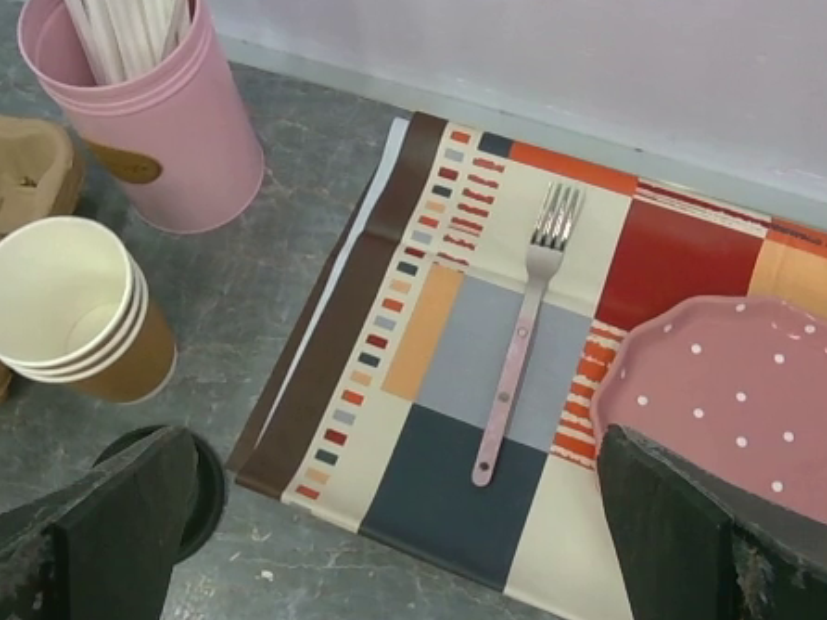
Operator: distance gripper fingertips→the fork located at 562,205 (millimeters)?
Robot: About 400 millimeters.
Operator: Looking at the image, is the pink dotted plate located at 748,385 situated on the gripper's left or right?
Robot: The pink dotted plate located at 748,385? right.
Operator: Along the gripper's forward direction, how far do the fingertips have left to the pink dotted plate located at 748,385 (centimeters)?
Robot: About 19.5 centimeters.
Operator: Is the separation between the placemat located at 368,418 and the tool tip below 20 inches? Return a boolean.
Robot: true
